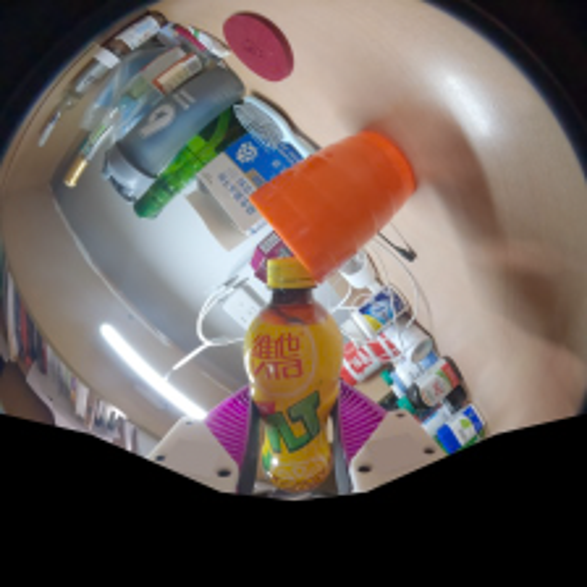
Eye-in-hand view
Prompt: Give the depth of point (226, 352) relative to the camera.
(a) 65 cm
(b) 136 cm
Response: a

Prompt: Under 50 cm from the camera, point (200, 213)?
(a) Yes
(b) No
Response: a

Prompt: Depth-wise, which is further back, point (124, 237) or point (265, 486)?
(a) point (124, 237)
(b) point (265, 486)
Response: a

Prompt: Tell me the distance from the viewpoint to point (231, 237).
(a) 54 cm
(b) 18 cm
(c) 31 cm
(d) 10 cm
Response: c

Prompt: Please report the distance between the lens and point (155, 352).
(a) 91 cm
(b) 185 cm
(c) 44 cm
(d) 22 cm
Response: c

